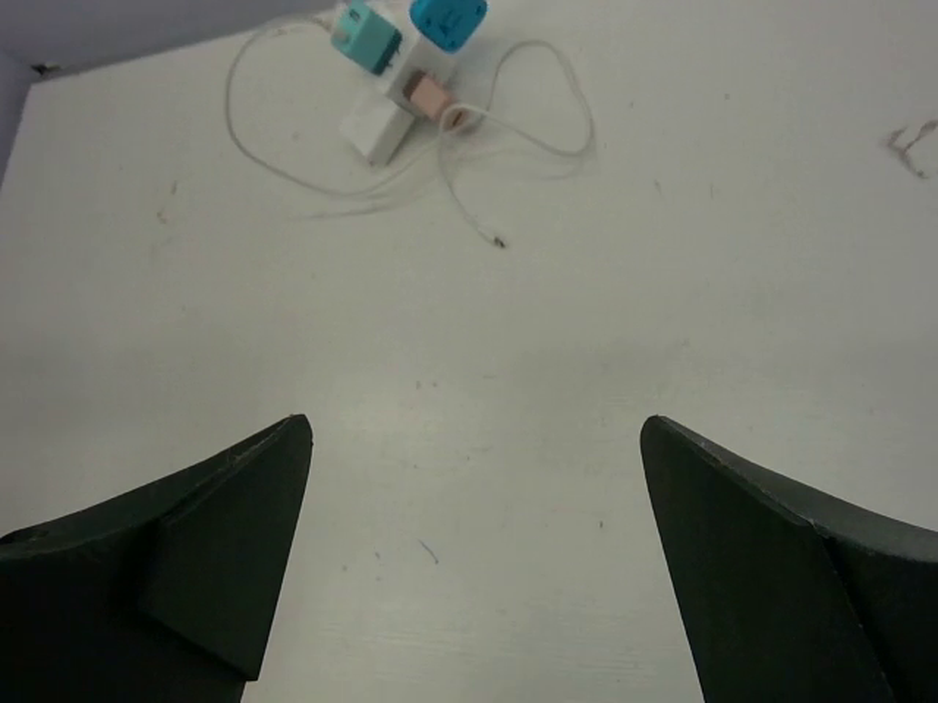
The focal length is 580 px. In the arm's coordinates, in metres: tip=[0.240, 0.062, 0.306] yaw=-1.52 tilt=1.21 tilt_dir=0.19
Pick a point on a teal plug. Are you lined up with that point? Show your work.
Teal plug: pixel (367, 37)
Where the gripper would land if lowered vertically: (616, 504)
Gap right in the image ~ -0.156 m
Gap up in the image ~ 0.358 m
Image right, in the arm's axes = (cos(yaw), sin(yaw)) = (cos(-1.52), sin(-1.52)) = (0.051, -0.999)
Image up, in the arm's axes = (-sin(yaw), cos(yaw)) = (0.999, 0.051)
Move = gap right * image right + gap up * image up = -0.156 * (0.051, -0.999) + 0.358 * (0.999, 0.051) = (0.350, 0.174) m
Goal = tip + move = (0.240, 0.062) + (0.350, 0.174) = (0.590, 0.236) m
Distance to move = sqrt(0.350**2 + 0.174**2) = 0.391 m
Lined up (within 0.02 m)? 0.391 >= 0.02, so no
